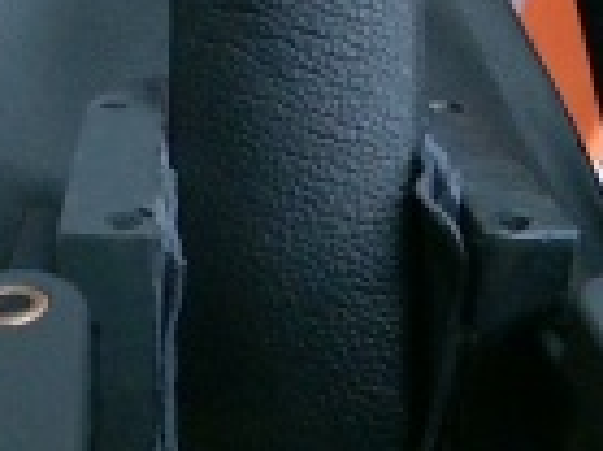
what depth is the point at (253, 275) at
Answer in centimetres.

8.2 centimetres

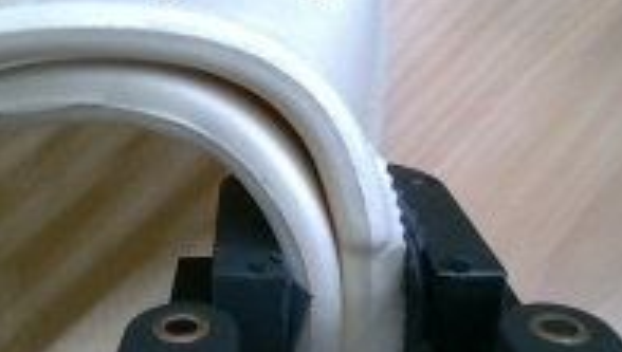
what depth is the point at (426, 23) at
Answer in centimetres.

23.8 centimetres

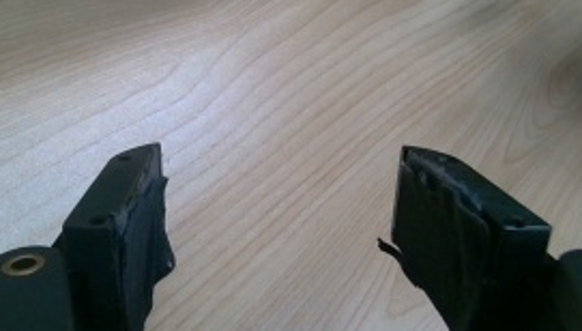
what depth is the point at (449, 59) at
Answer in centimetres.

27.8 centimetres

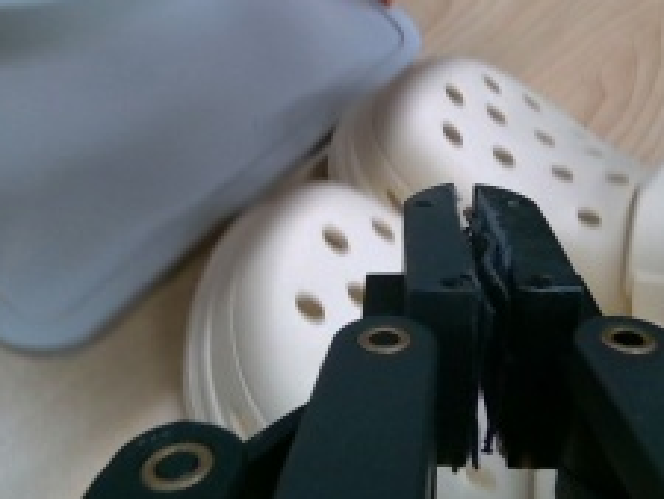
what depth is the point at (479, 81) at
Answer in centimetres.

25.8 centimetres

